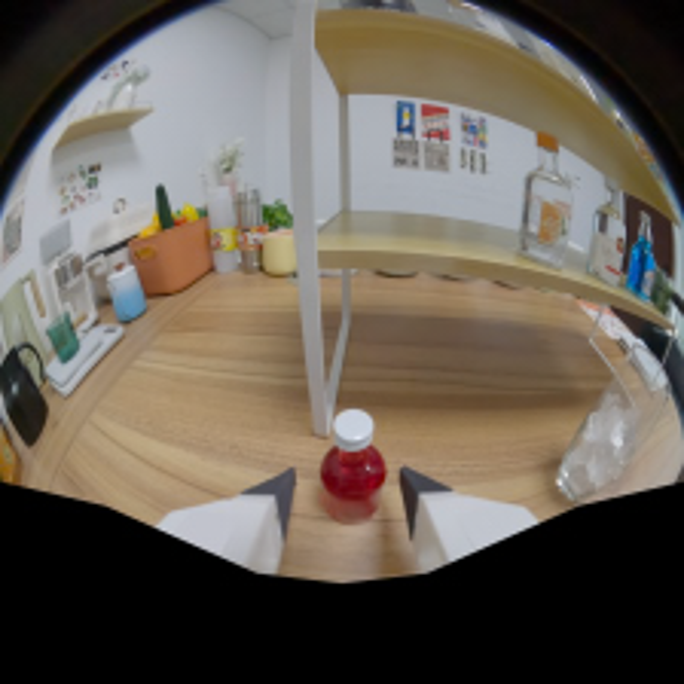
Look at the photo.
- how far away is the wooden table located at (459, 383) from the camera in this shot
- ~27.4 centimetres
- Give me the range from the camera to the shelf located at (444, 245).
- ~14.4 centimetres
- Let me know the depth of point (319, 407).
- ~19.8 centimetres
- Say the depth of point (340, 459).
- ~12.7 centimetres
